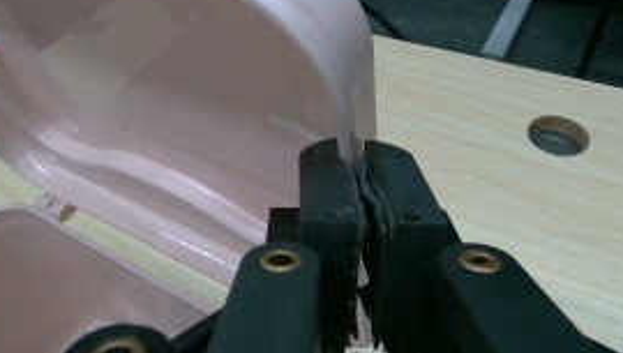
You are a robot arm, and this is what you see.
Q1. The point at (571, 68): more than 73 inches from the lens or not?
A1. no

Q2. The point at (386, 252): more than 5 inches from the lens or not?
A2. no

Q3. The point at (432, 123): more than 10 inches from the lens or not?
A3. yes

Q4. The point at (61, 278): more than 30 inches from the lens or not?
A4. no

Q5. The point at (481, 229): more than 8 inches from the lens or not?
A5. yes

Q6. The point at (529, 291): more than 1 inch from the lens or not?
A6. yes

